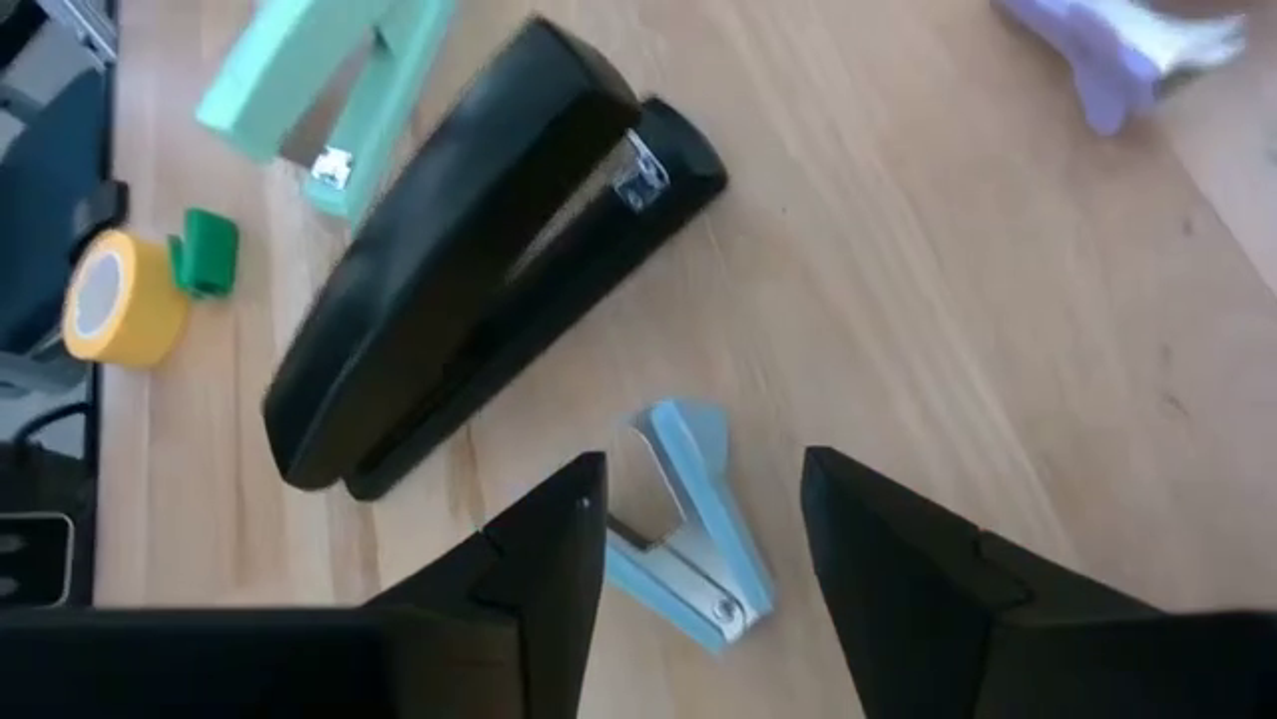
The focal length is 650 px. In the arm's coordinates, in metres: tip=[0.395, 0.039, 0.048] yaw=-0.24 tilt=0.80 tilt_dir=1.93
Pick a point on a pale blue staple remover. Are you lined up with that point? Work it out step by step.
Pale blue staple remover: at (687, 550)
Spot straight below the gripper: (793, 494)
Gap right in the picture ≈ -0.020 m
Gap up in the picture ≈ -0.012 m
Picture right, in the arm's axes = (cos(yaw), sin(yaw)) = (cos(-0.24), sin(-0.24)) = (0.971, -0.238)
Picture up, in the arm's axes = (-sin(yaw), cos(yaw)) = (0.238, 0.971)
Move = gap right × picture right + gap up × picture up = -0.020 × (0.971, -0.238) + (-0.012) × (0.238, 0.971) = (-0.022, -0.007) m
Target = tip + move = (0.395, 0.039) + (-0.022, -0.007) = (0.373, 0.032) m
Length of the move = √((-0.022)² + (-0.007)²) = 0.023 m
Lined up (within 0.02 m)? 0.023 ≥ 0.02, so no
